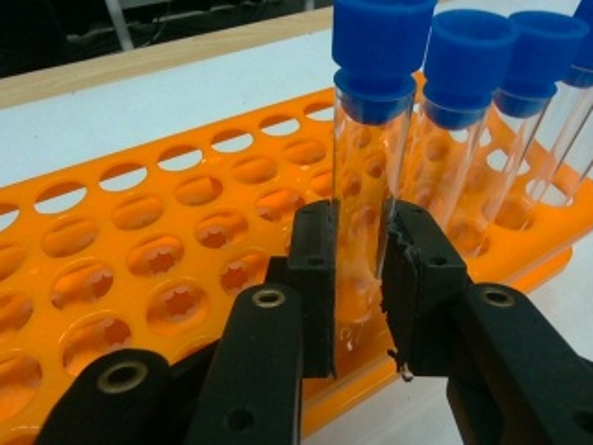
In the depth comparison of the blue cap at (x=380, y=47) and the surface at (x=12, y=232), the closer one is the blue cap at (x=380, y=47).
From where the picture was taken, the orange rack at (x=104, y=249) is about 13.5 cm away.
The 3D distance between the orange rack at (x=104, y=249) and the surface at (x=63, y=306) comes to 2.1 cm.
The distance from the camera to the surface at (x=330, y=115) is 19.1 cm.
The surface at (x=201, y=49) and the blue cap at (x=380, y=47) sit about 37.6 cm from each other.
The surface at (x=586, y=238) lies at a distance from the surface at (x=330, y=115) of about 14.0 cm.
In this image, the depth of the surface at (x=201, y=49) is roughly 39.0 cm.
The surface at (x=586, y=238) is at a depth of 19.0 cm.
